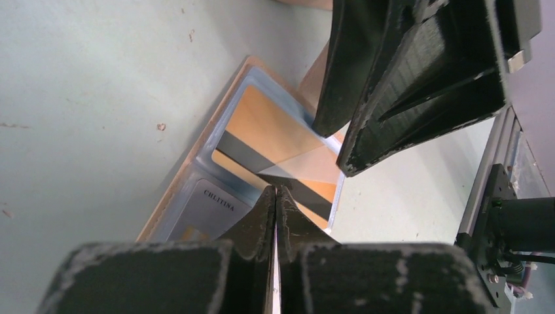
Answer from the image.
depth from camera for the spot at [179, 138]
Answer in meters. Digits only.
0.143
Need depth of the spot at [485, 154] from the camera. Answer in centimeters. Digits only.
41.2
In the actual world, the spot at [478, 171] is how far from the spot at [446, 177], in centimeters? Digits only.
11.3
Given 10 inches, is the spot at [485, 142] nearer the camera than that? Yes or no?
No.
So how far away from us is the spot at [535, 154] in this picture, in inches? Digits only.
22.2
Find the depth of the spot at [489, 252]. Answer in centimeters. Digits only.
31.4
